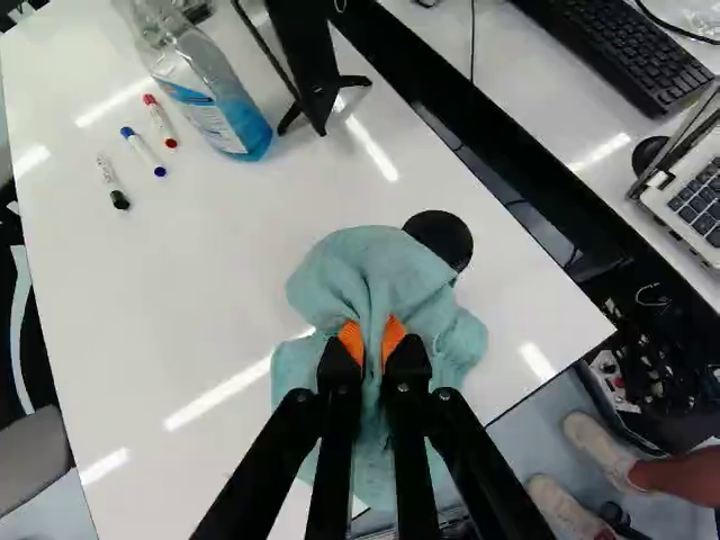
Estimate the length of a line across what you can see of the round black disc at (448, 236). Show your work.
Real size ≈ 8.3 cm
Opposite edges: (418, 214), (472, 255)
Size in pixels = sqrt((472 - 418)^2 + (255 - 214)^2) = 68 px
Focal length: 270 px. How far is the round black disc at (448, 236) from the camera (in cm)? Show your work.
Depth = focal length * real size / size in pixels = 270 * 8.3 / 68 = 33.0 cm
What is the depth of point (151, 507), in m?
0.28
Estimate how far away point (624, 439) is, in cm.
85.7
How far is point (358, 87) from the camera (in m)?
0.40
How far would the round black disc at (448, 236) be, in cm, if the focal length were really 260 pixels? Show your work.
Depth = focal length * real size / size in pixels = 260 * 8.3 / 68 = 31.7 cm
